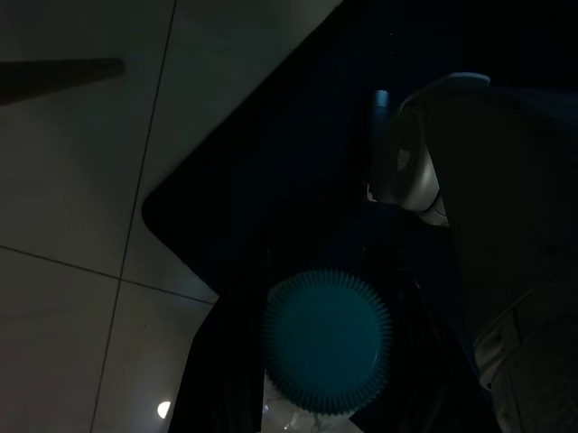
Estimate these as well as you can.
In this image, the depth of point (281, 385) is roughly 76 mm.
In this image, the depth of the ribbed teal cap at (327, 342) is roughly 76 mm.
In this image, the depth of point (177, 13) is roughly 517 mm.
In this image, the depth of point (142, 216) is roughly 582 mm.
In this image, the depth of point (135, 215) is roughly 582 mm.
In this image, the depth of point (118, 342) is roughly 630 mm.
